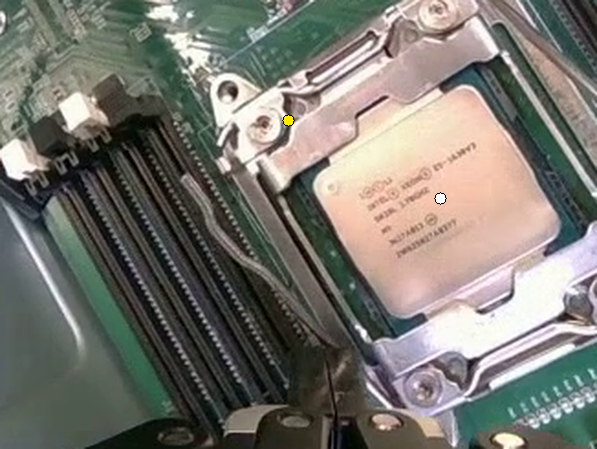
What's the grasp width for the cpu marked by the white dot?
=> Approximately 4.2 centimeters.
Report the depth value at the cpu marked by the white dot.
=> Approximately 15.5 centimeters.
